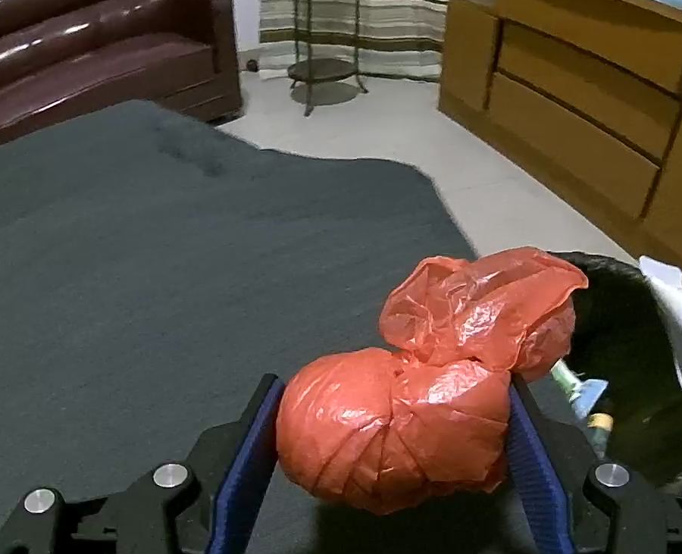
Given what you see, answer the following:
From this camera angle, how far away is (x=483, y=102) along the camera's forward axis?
4.896ft

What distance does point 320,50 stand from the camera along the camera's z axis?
195.0cm

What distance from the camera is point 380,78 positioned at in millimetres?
2055

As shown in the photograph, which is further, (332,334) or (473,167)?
(473,167)

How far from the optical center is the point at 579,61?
1041 mm

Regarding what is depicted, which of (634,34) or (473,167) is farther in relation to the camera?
(473,167)

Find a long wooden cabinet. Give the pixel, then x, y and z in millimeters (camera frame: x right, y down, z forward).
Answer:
[619, 107], at (696, -433, 979)

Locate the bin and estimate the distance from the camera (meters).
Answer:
(627, 339), 0.378 meters

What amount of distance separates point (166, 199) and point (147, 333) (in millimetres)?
117

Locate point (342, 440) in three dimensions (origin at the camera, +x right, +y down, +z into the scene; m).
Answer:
(0.000, 0.036, 0.098)

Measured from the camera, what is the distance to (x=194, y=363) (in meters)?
0.20

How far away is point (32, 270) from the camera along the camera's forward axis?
0.25m

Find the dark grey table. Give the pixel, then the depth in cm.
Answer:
(51, 310), 22.2 cm

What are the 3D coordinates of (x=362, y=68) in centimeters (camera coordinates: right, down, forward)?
(8.2, -95.3, 199.8)

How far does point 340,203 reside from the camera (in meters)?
0.28

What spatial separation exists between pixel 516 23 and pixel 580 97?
327 mm

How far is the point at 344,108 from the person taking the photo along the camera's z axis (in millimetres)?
1815

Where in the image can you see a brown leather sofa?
(13, 36)

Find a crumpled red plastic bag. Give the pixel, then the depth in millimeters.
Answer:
(395, 433), 99 millimeters

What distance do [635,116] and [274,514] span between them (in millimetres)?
1191

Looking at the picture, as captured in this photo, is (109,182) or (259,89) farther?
(259,89)

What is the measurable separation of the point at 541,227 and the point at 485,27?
0.70 meters
